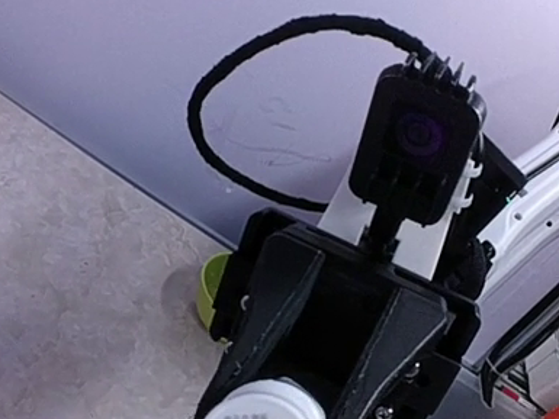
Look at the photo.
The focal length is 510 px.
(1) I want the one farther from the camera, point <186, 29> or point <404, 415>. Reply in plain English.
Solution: Of point <186, 29> and point <404, 415>, the more remote from the camera is point <186, 29>.
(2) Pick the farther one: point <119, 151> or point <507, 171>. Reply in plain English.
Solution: Of point <119, 151> and point <507, 171>, the camera is farther from point <119, 151>.
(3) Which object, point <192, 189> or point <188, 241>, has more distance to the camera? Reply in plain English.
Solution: As for point <192, 189> and point <188, 241>, the farther away is point <192, 189>.
